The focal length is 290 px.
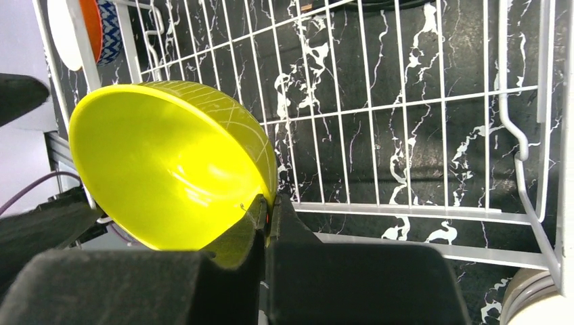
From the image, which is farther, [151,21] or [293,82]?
[151,21]

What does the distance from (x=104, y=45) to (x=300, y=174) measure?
0.313 m

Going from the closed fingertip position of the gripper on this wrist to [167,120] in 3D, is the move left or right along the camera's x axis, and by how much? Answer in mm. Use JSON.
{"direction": "left", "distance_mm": 62}

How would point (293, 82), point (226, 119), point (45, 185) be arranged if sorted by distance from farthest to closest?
point (45, 185), point (293, 82), point (226, 119)

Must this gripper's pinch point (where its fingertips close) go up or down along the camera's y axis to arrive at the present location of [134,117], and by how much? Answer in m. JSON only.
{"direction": "up", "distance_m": 0.044}

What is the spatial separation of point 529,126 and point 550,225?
0.080 m

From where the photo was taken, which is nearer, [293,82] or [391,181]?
[391,181]

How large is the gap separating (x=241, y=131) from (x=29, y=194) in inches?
31.52

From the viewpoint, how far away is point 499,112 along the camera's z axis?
0.742ft

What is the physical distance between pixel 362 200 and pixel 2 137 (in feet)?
2.425

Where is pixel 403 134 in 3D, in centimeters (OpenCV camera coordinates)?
(10.6, -2.9, 26.8)

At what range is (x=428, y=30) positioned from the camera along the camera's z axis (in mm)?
238

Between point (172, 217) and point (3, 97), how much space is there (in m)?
0.105

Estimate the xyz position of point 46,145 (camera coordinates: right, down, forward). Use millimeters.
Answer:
(-560, -47, 673)

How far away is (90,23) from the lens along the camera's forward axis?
0.365m

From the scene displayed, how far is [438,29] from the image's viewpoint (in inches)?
9.19

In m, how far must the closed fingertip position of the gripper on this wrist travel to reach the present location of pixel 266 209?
0.031

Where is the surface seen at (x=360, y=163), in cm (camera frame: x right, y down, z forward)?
(7.4, -0.2, 29.7)

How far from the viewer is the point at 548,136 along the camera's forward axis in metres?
0.215

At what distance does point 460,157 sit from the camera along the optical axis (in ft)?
0.814

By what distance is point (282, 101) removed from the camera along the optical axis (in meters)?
0.326

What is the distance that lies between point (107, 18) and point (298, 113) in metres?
0.287

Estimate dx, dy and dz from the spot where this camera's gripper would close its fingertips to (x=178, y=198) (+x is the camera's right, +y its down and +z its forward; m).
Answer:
(-0.065, 0.005, 0.047)

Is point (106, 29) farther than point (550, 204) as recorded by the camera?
Yes

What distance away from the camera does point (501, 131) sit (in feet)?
0.752

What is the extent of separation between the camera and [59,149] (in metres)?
0.669

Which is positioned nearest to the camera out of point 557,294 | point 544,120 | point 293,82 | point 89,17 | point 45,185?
point 557,294
